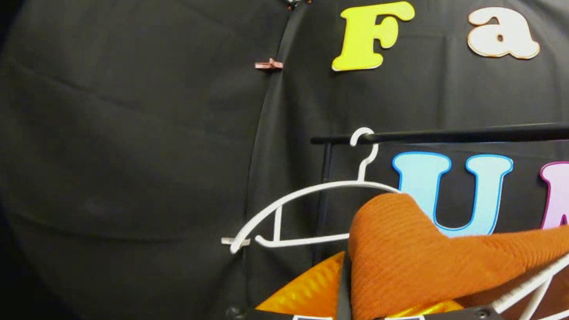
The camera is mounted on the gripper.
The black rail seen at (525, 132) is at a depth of 14.7 cm.
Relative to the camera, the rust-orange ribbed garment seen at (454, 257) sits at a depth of 10.1 cm.
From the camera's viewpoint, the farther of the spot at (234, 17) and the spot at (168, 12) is the spot at (234, 17).
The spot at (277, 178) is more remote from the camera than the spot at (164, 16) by 30.7 cm.
